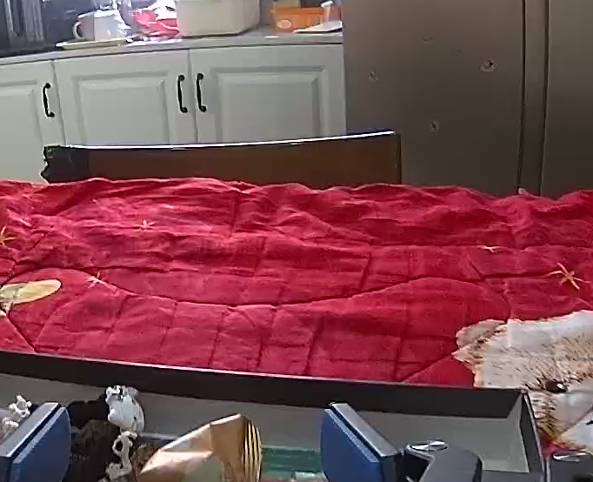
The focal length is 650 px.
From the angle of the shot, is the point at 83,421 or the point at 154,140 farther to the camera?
the point at 154,140

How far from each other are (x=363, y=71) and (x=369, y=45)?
60mm

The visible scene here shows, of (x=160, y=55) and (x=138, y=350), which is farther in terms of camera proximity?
(x=160, y=55)

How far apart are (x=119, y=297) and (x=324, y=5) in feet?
5.02

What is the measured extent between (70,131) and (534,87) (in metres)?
1.36

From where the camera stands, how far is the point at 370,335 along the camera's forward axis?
391mm

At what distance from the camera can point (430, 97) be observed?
53.74 inches

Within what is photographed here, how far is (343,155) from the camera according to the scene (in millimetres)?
768

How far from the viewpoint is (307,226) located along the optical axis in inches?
21.24

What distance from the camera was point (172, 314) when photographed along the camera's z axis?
41.7 cm

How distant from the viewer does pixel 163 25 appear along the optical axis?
192.4 centimetres

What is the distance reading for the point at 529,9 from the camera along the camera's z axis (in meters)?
1.25

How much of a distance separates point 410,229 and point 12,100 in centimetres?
176.2

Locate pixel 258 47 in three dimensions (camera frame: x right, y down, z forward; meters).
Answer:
(-0.095, -0.536, 1.743)

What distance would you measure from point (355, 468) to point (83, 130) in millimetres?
1957

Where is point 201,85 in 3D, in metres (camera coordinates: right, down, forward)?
(-0.265, -0.445, 1.803)

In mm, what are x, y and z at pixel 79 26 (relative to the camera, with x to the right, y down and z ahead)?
(-679, -698, 1923)

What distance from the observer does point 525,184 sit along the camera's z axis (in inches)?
54.52

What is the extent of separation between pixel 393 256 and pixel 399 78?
0.96m

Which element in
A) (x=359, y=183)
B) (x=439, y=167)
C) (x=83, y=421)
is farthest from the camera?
(x=439, y=167)

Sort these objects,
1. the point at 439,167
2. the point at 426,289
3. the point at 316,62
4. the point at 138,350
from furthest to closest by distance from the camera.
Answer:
the point at 316,62 > the point at 439,167 > the point at 426,289 > the point at 138,350

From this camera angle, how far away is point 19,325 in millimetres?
411

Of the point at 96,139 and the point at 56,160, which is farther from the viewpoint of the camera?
the point at 96,139
